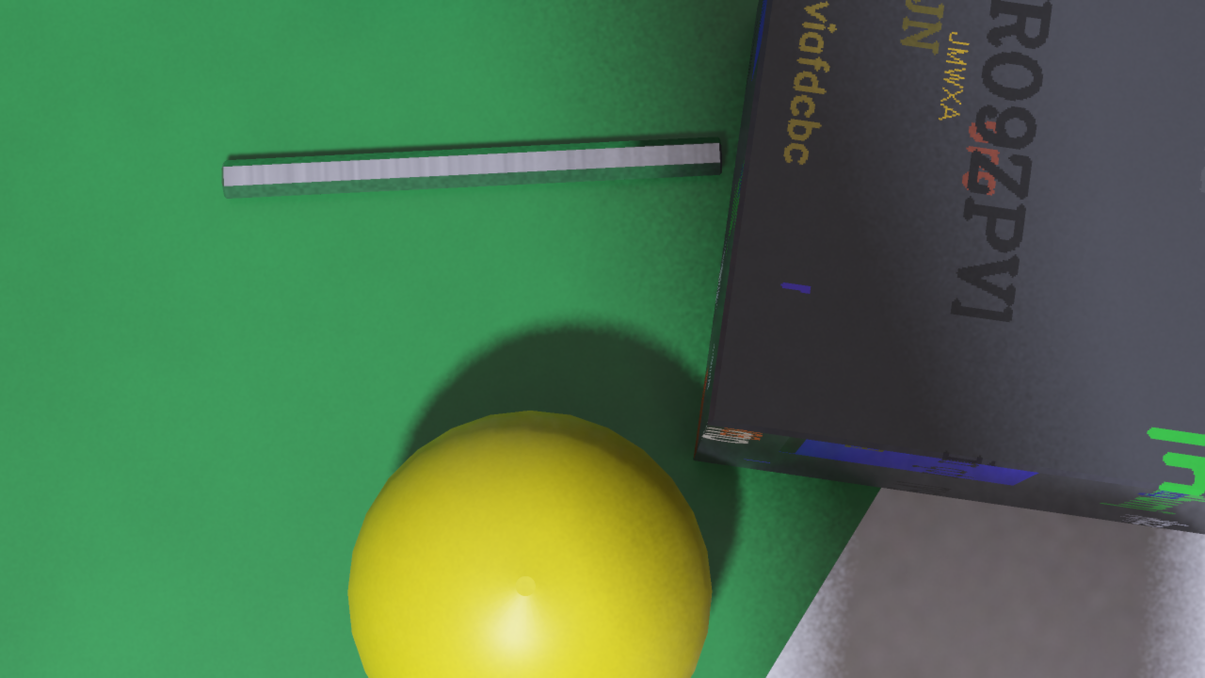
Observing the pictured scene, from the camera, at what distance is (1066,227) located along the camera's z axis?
0.41 m

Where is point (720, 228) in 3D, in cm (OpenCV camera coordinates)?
(2.0, -1.9, 48.0)

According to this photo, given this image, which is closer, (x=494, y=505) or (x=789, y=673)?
(x=494, y=505)

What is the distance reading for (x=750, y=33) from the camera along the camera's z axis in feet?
1.59

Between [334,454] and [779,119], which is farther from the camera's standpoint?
[334,454]

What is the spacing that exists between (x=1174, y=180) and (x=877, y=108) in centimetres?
4.4

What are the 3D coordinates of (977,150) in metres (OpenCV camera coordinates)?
(0.055, -0.028, 0.415)

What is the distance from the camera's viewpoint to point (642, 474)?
433 millimetres

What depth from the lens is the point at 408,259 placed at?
48.0 centimetres

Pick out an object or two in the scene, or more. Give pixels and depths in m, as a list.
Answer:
- ball (530, 558): 0.417 m

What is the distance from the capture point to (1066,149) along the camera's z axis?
1.361 ft

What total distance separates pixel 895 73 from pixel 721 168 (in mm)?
66

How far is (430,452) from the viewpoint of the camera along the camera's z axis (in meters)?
0.44

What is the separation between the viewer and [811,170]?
1.359 ft

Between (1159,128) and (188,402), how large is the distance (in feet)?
0.55

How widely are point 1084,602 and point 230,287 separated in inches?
6.01

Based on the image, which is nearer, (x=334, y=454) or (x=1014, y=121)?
(x=1014, y=121)

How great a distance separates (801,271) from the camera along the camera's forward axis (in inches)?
16.24
